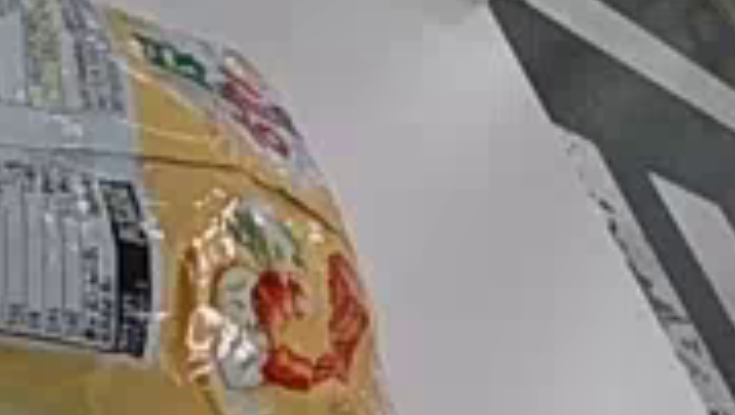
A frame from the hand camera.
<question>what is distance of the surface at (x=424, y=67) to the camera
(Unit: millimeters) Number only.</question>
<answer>611</answer>
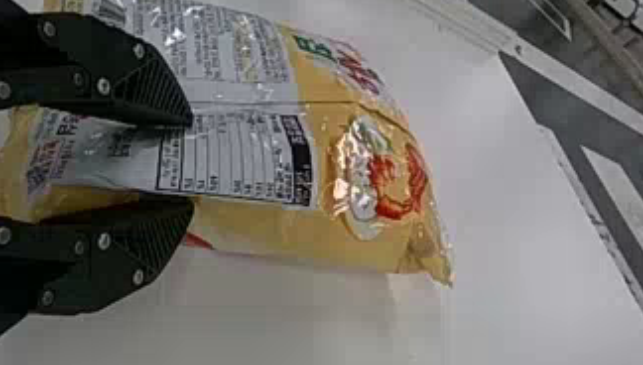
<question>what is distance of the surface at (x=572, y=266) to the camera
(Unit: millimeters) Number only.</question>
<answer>412</answer>
